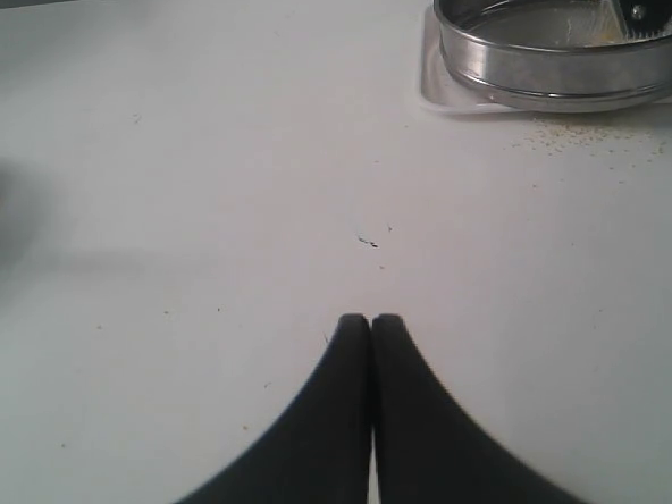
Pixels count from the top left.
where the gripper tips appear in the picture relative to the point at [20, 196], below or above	below
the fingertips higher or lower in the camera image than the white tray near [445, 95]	lower
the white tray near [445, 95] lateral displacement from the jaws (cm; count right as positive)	+6
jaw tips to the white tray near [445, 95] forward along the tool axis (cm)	33
